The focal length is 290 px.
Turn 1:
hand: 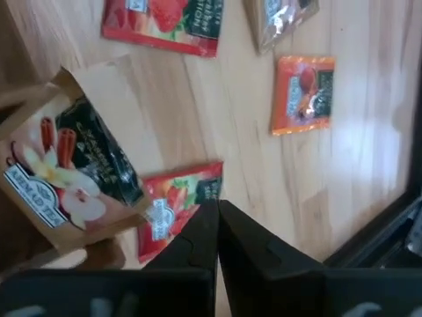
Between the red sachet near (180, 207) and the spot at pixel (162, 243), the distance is 3.0 centimetres.
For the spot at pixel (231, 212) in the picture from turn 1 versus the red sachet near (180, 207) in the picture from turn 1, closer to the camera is the spot at pixel (231, 212) in the picture from turn 1.
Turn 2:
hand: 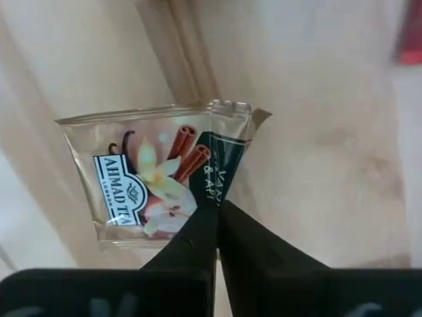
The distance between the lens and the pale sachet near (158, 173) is 10.3 centimetres.
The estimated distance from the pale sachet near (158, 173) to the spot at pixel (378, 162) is 10.0 centimetres.
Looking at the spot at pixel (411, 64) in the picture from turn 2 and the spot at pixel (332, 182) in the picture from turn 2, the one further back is the spot at pixel (332, 182) in the picture from turn 2.
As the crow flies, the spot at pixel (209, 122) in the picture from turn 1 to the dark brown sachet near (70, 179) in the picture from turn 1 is 11.7 centimetres.
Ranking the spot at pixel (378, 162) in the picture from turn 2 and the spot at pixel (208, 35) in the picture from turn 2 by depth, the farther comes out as the spot at pixel (378, 162) in the picture from turn 2.
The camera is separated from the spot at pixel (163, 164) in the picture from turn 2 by 10.2 centimetres.
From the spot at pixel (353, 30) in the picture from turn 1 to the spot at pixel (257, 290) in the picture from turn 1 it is 28.7 centimetres.
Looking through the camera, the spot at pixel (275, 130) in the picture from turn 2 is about 12.9 centimetres away.
